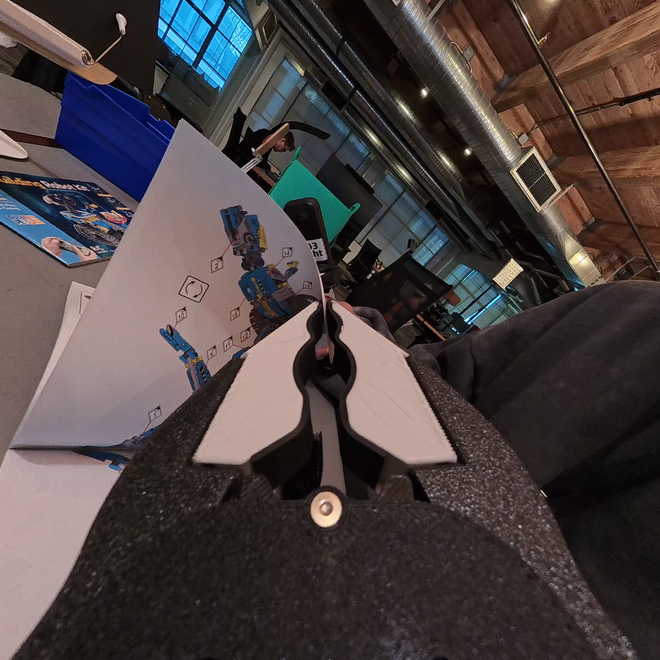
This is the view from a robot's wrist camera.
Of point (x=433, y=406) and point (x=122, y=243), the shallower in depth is point (x=433, y=406).
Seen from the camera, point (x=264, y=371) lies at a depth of 88 millimetres.
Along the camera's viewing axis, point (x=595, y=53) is 2208 millimetres out.
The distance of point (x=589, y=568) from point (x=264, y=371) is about 324 millimetres.
